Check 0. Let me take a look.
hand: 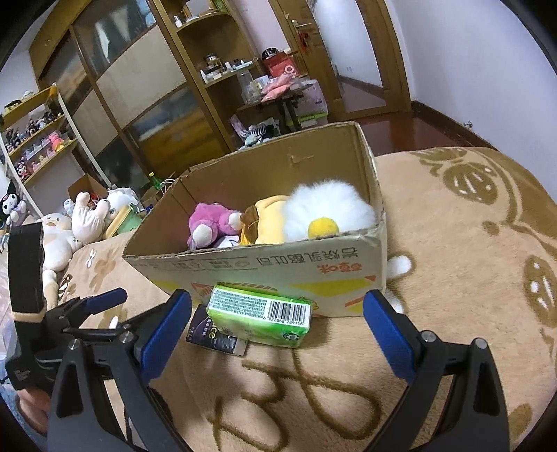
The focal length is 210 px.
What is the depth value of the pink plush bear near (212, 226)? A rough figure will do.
Approximately 22 centimeters.

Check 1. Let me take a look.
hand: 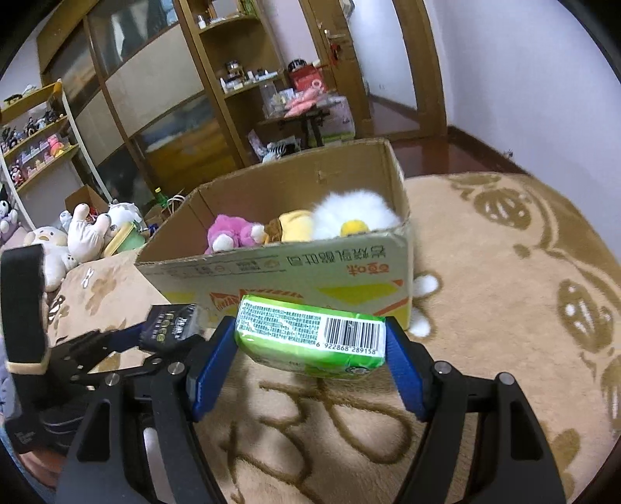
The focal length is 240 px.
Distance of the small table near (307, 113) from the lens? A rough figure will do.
Approximately 96 centimeters.

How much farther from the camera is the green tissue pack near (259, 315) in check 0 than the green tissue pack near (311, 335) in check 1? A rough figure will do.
4 centimeters.

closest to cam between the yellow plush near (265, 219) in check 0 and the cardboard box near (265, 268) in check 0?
The cardboard box.

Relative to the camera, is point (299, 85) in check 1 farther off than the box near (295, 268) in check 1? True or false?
True.

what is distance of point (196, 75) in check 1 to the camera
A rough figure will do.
Approximately 89 centimeters.

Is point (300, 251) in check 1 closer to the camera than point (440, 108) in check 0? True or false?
True.

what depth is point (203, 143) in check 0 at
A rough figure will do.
Approximately 131 centimeters.

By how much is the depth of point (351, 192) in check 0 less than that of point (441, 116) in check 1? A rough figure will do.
137 centimeters.

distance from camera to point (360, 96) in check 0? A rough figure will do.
Approximately 155 centimeters.

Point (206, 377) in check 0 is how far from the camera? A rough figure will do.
Approximately 17 centimeters.

